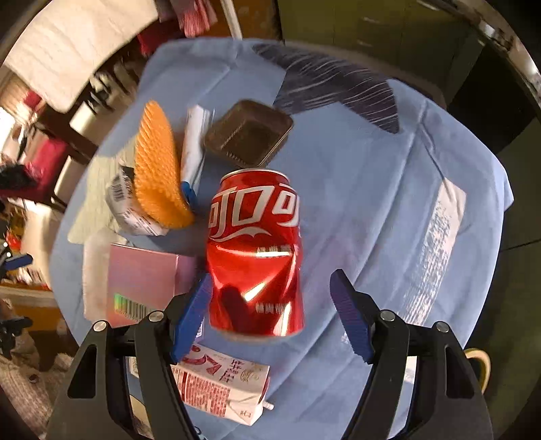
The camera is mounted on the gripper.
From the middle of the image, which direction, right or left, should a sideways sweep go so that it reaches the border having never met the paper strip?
left
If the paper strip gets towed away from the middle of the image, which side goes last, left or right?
left
